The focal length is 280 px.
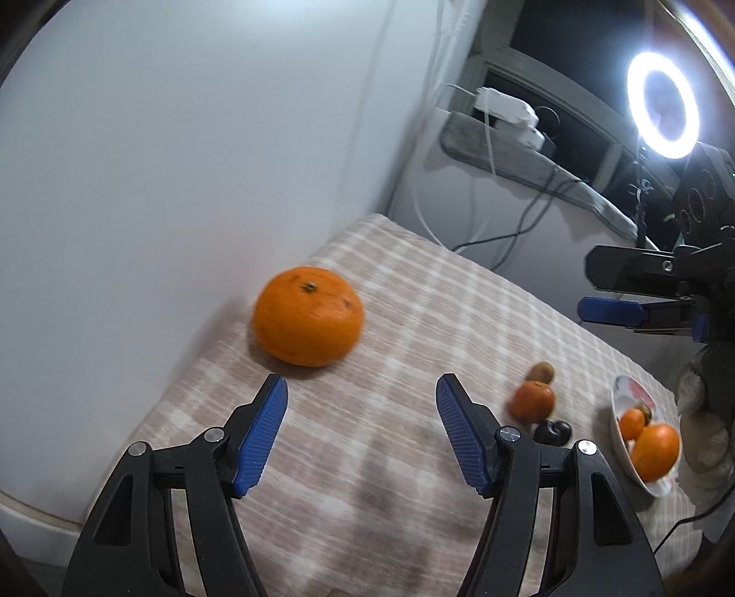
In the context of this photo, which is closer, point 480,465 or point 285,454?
point 480,465

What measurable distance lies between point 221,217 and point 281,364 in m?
0.10

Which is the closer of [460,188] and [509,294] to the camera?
[509,294]

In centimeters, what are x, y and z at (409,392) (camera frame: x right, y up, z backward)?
(3.4, -6.3, -19.5)

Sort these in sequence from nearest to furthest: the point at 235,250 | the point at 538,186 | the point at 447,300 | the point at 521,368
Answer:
the point at 235,250 → the point at 521,368 → the point at 447,300 → the point at 538,186

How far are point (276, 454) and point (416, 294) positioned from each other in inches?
8.16

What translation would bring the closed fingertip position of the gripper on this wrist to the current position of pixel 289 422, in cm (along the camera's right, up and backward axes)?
(-4.3, -3.5, -2.4)

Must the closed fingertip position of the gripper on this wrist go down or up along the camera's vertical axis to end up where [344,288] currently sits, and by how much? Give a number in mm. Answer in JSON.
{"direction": "up", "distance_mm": 46}

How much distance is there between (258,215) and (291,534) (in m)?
0.19

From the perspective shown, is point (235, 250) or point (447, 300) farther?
point (447, 300)

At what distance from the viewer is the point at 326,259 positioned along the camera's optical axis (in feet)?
0.95

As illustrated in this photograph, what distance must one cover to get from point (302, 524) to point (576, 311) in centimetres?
62.9

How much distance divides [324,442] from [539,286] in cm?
53.5

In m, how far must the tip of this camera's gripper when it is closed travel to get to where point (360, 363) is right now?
0.07

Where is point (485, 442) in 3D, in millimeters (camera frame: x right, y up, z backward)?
(36, -41, -71)

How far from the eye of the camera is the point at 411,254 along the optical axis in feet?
1.15

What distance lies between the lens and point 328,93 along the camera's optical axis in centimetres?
16.0

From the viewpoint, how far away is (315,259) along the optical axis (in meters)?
0.28

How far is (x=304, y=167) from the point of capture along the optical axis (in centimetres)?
19.1

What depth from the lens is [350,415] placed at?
170 millimetres

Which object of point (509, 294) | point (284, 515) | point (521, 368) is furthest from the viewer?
point (509, 294)

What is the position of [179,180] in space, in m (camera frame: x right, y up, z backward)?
(-0.081, 0.055, -0.097)

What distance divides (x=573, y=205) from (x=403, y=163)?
0.33 metres

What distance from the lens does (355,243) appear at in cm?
32.8

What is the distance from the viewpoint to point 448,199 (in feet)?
1.59

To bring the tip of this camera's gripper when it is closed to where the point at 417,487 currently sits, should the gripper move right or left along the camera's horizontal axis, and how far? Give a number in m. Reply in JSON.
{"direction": "right", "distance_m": 0.033}

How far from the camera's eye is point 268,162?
15.0cm
